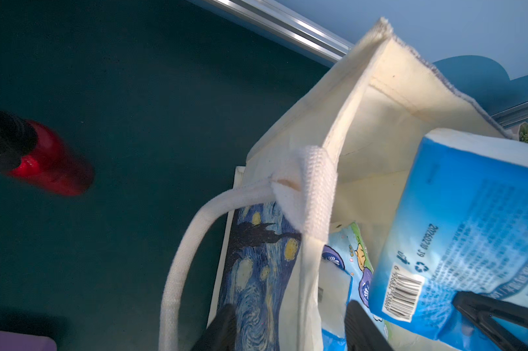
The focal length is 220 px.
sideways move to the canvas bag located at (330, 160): right: 1.8 cm
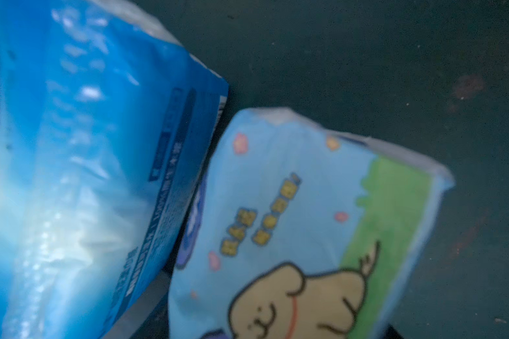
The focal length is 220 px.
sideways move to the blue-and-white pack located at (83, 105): left: 4.7 cm
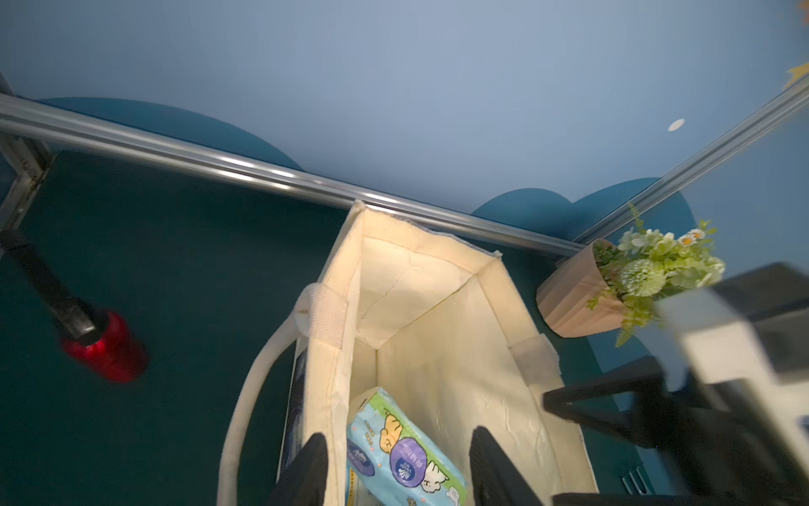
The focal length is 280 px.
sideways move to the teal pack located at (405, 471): right: 0.6 cm
